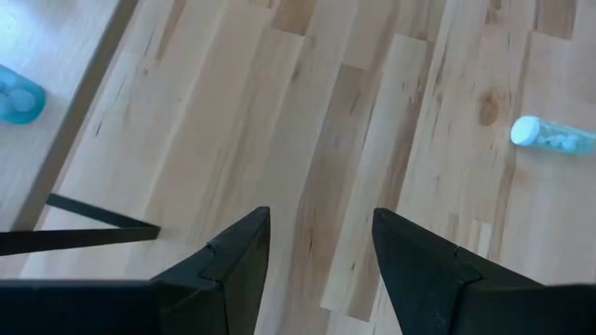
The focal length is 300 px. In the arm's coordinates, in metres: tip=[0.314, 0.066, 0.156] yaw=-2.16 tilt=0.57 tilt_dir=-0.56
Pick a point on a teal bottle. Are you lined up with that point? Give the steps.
Teal bottle: pixel (21, 92)
Going straight down, the gripper lands at: (316, 232)
Offset right in the picture ≈ -0.138 m
Offset up in the picture ≈ 0.058 m
Picture right, in the arm's axes = (cos(yaw), sin(yaw)) = (cos(-2.16), sin(-2.16)) = (-0.556, -0.831)
Picture up, in the arm's axes = (-sin(yaw), cos(yaw)) = (0.831, -0.556)
Move = offset right × picture right + offset up × picture up = -0.138 × (-0.556, -0.831) + 0.058 × (0.831, -0.556) = (0.125, 0.082) m
New position = tip + move = (0.314, 0.066) + (0.125, 0.082) = (0.439, 0.148) m
Length of the move = √(0.125² + 0.082²) = 0.149 m
Lined up (within 0.02 m)? 0.149 ≥ 0.02, so no
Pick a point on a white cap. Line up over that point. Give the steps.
White cap: pixel (526, 126)
Going straight down, the gripper lands at: (316, 232)
Offset right in the picture ≈ 0.192 m
Offset up in the picture ≈ 0.093 m
Picture right, in the arm's axes = (cos(yaw), sin(yaw)) = (cos(-2.16), sin(-2.16)) = (-0.556, -0.831)
Picture up, in the arm's axes = (-sin(yaw), cos(yaw)) = (0.831, -0.556)
Move = offset right × picture right + offset up × picture up = 0.192 × (-0.556, -0.831) + 0.093 × (0.831, -0.556) = (-0.029, -0.211) m
New position = tip + move = (0.314, 0.066) + (-0.029, -0.211) = (0.285, -0.145) m
Length of the move = √((-0.029)² + (-0.211)²) = 0.213 m
Already lined up (within 0.02 m)? 0.213 ≥ 0.02, so no
